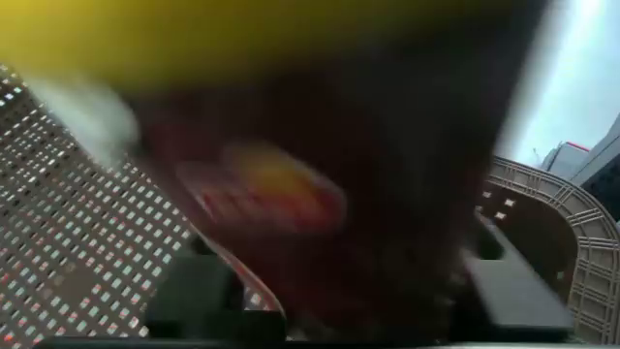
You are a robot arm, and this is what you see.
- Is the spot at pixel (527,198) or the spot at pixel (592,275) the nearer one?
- The spot at pixel (592,275)
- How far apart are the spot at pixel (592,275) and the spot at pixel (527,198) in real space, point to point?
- 4.2 cm
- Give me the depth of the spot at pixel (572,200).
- 15.6 cm
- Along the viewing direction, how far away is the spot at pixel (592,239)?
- 14.4 cm
